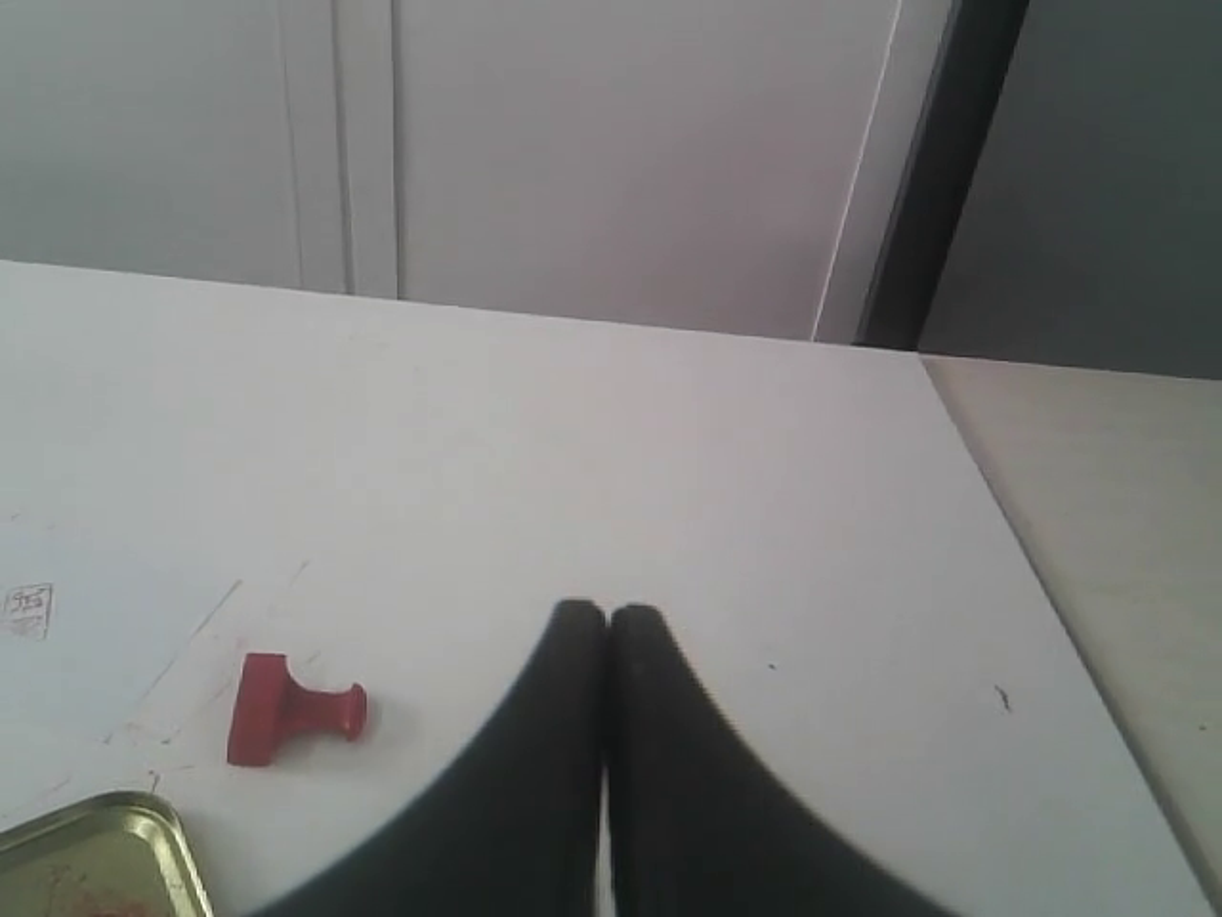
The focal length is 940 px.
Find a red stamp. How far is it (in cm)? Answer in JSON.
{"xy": [293, 709], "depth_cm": 40.5}
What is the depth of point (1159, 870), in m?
0.396
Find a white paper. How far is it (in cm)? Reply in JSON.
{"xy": [75, 633], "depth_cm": 44.5}
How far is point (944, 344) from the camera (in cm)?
97.7
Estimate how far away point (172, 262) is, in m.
0.942
